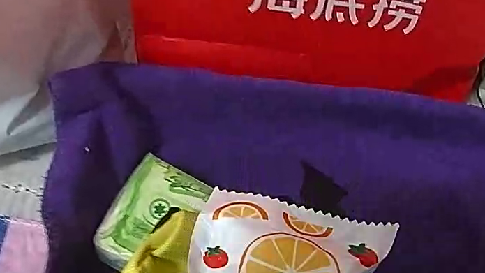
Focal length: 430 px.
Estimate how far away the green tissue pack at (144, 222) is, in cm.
20.4
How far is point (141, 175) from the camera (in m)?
0.198
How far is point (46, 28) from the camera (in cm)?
19.2
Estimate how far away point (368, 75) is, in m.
0.254
